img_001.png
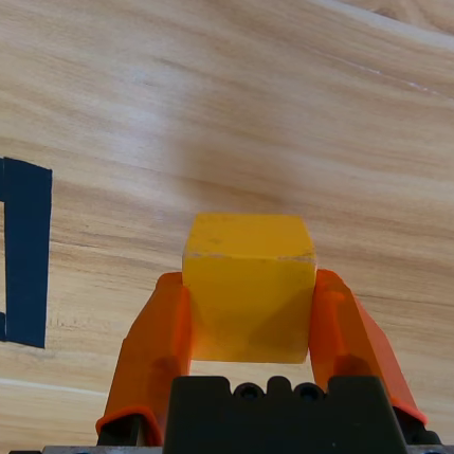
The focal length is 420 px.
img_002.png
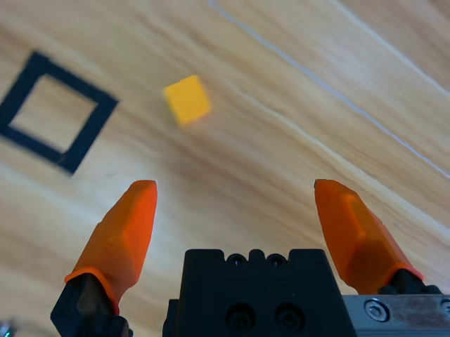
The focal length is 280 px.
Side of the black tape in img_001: left.
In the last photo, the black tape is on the left.
